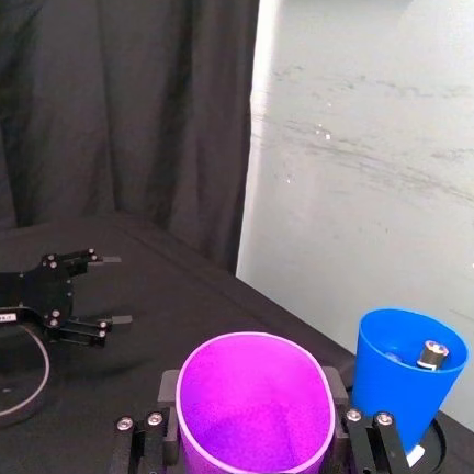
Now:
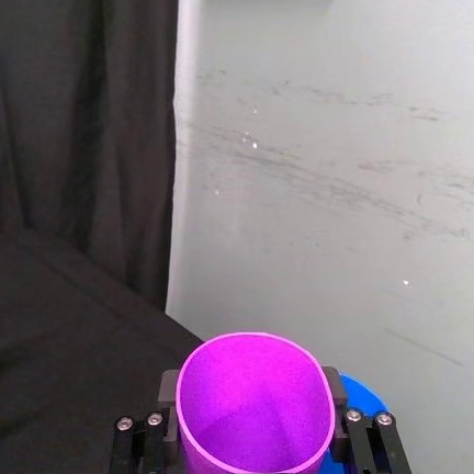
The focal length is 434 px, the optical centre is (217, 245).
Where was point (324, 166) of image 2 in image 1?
[396, 155]
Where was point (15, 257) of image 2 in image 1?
[112, 234]
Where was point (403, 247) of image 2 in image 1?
[473, 232]
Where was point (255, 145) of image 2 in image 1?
[328, 136]
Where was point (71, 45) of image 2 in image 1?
[164, 46]
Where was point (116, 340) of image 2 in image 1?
[209, 304]
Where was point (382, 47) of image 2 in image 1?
[459, 43]
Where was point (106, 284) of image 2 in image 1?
[194, 259]
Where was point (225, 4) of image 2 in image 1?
[304, 5]
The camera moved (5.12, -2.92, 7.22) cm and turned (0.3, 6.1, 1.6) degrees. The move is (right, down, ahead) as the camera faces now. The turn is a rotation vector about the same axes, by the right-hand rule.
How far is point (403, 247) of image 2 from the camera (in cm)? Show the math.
In image 1: (473, 232)
Lens distortion: small
Corrected for the turn = (473, 232) rotated by (-0.3, -6.1, -1.6) degrees = (414, 229)
Parallax in y = 229 - 247 = -18 px
Pixels from centre = 229 - 245 = -16 px
Depth = (focal length * move down - pixels from centre * move ahead) / parallax = (434 * (-2.92) - (-16) * 7.22) / (-18) = (-1267.28 - (-115.52)) / (-18) = -1151.76 / (-18) = 64.0 cm
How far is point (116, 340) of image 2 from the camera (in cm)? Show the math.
In image 1: (209, 304)
Lens distortion: small
Corrected for the turn = (209, 304) rotated by (-0.3, -6.1, -1.6) degrees = (164, 308)
Parallax in x = 164 - 116 = 48 px
Pixels from centre = 164 - 217 = -53 px
Depth = (focal length * move right - pixels from centre * move ahead) / parallax = (434 * 5.12 - (-53) * 7.22) / 48 = (2222.08 - (-382.66)) / 48 = 2604.74 / 48 = 54.3 cm
